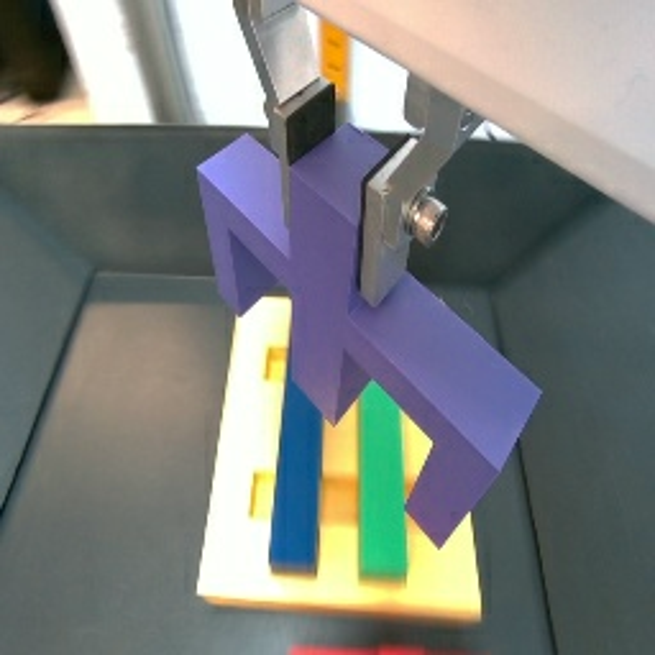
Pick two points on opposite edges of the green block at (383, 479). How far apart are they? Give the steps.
True span ≈ 3.6 cm
Opposite edges: (359, 479), (402, 479)
Span in the image = 402 − 359 = 43 px
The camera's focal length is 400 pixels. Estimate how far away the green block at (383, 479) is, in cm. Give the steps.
Depth = focal length × true span / span in the image = 400 × 3.6 / 43 = 33.5 cm
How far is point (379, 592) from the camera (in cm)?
31.9
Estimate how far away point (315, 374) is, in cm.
18.4
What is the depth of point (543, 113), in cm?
6.5
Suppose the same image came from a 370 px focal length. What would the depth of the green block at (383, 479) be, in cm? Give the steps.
Depth = focal length × true span / span in the image = 370 × 3.6 / 43 = 31.0 cm
